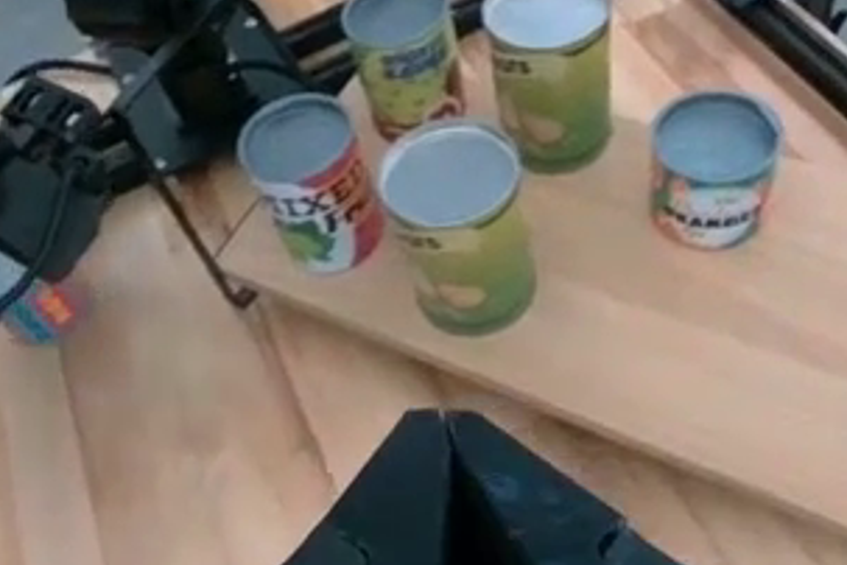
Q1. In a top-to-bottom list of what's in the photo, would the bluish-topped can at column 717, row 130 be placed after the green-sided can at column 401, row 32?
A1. Yes

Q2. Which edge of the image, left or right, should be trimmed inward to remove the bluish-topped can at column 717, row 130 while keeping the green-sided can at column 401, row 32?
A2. Right

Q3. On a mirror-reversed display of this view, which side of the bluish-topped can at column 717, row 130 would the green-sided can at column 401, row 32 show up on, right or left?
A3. Right

